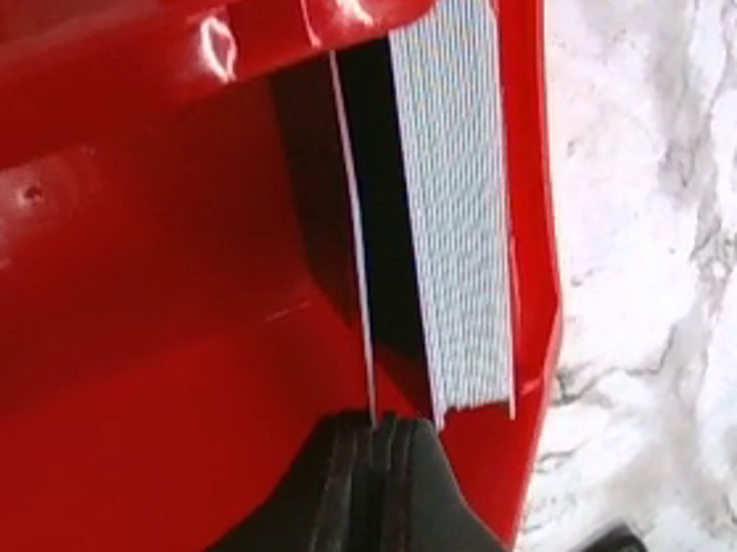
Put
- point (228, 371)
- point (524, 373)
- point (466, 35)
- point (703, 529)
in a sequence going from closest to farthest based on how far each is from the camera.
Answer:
point (466, 35) < point (524, 373) < point (228, 371) < point (703, 529)

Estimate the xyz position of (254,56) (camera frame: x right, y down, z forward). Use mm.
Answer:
(-11, -21, 101)

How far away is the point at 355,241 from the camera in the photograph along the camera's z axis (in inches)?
7.08

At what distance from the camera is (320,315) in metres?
0.222

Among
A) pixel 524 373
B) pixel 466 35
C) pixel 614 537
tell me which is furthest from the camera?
pixel 614 537

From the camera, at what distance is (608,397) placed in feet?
0.973

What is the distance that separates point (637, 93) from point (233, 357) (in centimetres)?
10.7

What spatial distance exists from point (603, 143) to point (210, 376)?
10.3 cm

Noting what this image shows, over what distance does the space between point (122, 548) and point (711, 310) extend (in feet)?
0.584

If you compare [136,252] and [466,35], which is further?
[136,252]

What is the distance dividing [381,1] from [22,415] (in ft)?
0.464

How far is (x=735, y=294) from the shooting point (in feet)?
0.955

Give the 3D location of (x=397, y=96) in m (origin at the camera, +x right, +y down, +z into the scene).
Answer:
(0.004, -0.024, 0.139)

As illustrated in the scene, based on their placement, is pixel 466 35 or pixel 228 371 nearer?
pixel 466 35

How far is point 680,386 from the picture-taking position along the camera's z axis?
308mm

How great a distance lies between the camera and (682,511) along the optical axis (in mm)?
354

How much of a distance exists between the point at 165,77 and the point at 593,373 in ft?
0.688

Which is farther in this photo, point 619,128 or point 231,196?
point 619,128

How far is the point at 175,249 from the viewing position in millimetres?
204

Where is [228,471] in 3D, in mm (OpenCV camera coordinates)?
(-27, 38, 202)

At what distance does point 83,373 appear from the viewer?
0.213 metres

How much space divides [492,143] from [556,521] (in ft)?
0.666

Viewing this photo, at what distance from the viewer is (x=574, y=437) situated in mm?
301
